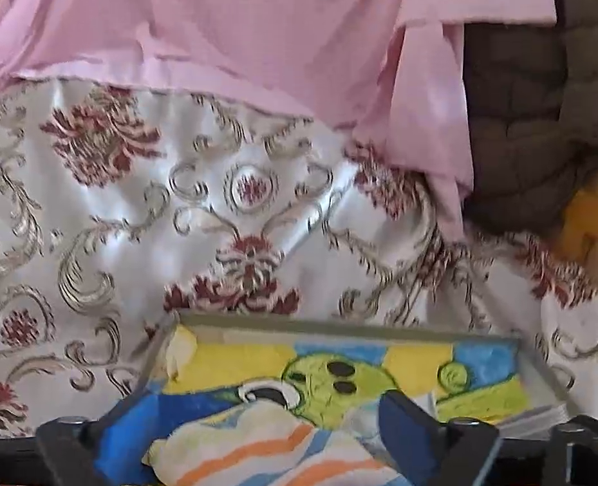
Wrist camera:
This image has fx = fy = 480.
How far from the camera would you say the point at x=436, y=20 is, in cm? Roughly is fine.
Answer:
About 67 centimetres
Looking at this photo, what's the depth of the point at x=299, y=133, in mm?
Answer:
About 641 millimetres
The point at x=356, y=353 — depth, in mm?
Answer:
About 442 millimetres
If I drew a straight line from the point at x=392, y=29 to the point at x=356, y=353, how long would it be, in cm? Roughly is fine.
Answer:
About 54 centimetres
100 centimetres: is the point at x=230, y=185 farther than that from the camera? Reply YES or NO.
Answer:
NO
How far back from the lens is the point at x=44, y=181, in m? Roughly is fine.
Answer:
About 0.47 metres
